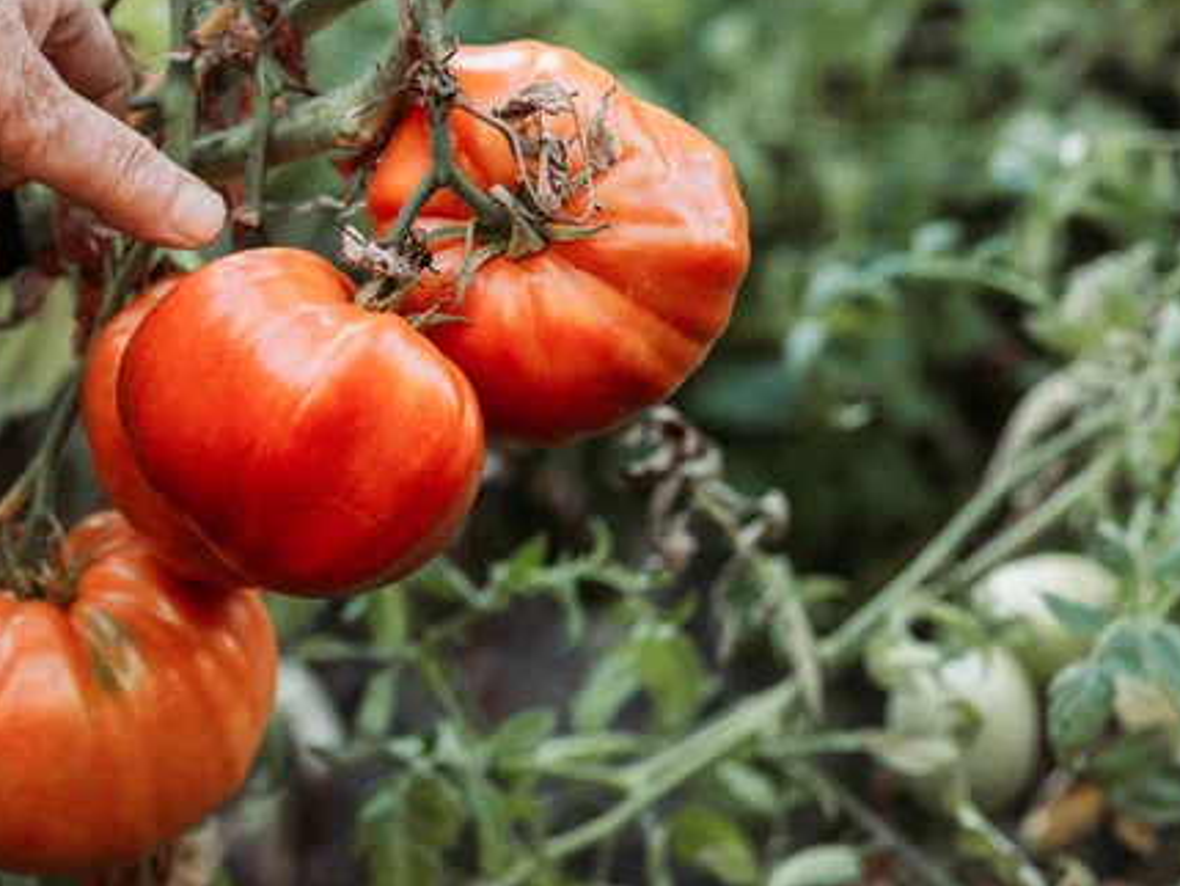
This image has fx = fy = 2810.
1. how far between the unripe green tomato near (994, 730) and the spot at (446, 309)
[1] 50 centimeters
[2] 28 centimeters
[3] 86 centimeters
1
2. how far between the spot at (235, 670) and the large red tomato near (587, 287)
[1] 7 centimeters
[2] 35 centimeters
[3] 74 centimeters
[4] 16 centimeters
4
3. How far into the scene is the large red tomato near (587, 287), counting from the camera?
[1] 116 centimeters
[2] 72 centimeters
2
4. What distance is the unripe green tomato near (994, 730) from the camera at?
[1] 57 centimeters
[2] 113 centimeters
2
5. What's the distance from my viewpoint to the spot at (248, 507)?
[1] 70 centimeters
[2] 110 centimeters
[3] 45 centimeters
1
6. Tell me if the spot at (298, 513) is beyond 40 centimeters from the camera.
[1] No
[2] Yes
2
7. distance camera the spot at (446, 309)
[1] 72 centimeters
[2] 121 centimeters
1
8. From where this photo was taken, how far away is the spot at (235, 670)?
[1] 37 centimeters
[2] 17 centimeters
[3] 79 centimeters
3
